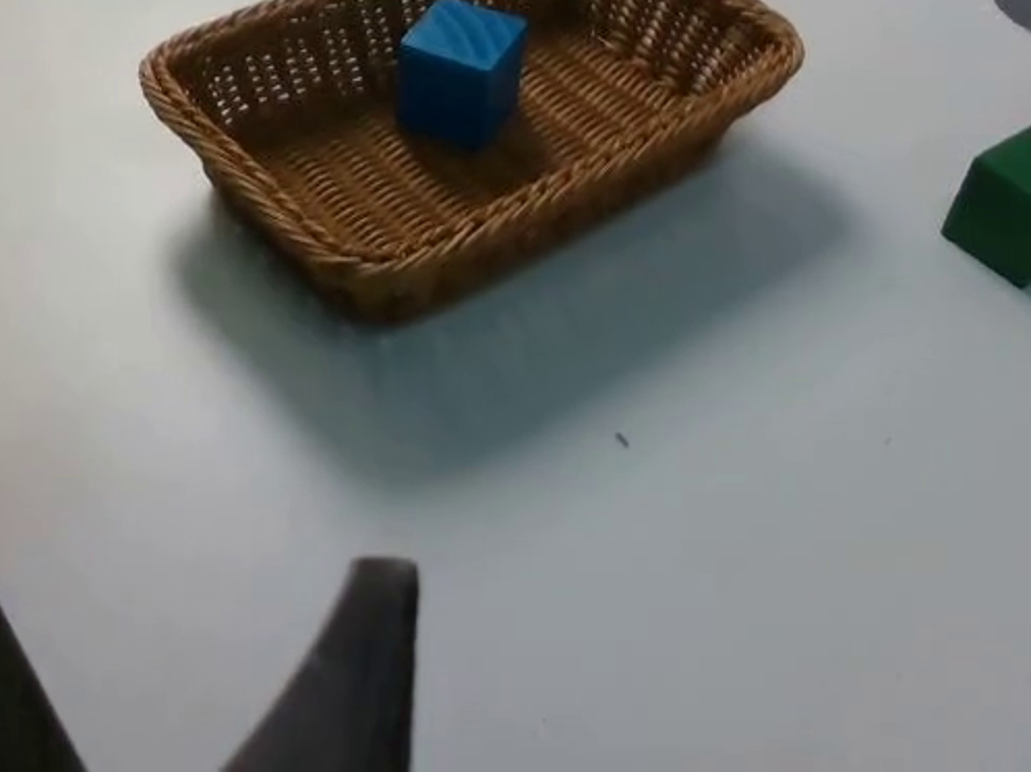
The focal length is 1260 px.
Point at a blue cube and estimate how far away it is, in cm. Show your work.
Location: (462, 71)
Edges: (437, 139), (479, 5)
Size in pixels = √((479 - 437)² + (139 - 5)²) = 140 px
Actual size ≈ 7.1 cm
Depth = focal length × actual size / size in pixels = 1260 × 7.1 / 140 = 63.9 cm
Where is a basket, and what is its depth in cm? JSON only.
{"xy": [373, 265], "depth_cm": 51.3}
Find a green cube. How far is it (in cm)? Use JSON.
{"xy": [1017, 203], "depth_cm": 60.2}
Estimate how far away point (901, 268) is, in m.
0.626
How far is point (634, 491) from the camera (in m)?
0.521
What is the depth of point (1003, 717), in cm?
45.9
